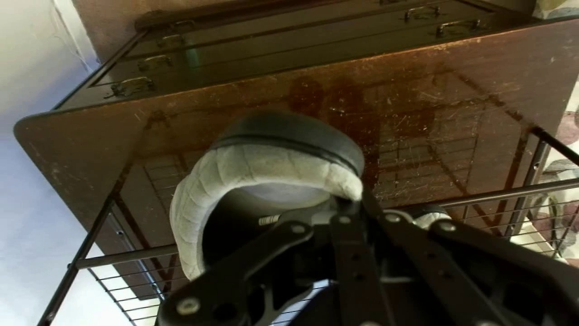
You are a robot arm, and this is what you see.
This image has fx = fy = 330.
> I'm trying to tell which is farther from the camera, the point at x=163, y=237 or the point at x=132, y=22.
The point at x=132, y=22
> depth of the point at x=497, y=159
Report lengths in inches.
25.9in
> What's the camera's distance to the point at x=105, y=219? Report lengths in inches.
24.8in
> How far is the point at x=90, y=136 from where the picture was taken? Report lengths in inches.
21.2in
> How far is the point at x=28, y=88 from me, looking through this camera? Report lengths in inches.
36.8in
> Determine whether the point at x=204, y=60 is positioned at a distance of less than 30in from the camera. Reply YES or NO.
YES
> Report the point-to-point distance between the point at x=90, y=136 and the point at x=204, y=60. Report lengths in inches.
9.9in
